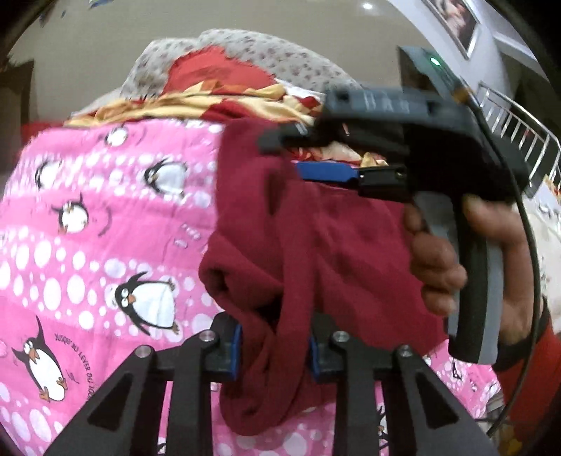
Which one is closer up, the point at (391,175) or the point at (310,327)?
point at (310,327)
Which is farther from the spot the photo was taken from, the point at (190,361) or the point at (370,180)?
point at (370,180)
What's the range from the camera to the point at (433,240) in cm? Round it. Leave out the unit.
10
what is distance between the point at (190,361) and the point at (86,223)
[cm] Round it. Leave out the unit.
17
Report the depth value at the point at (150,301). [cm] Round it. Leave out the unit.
14
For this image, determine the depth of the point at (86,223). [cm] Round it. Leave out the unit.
14
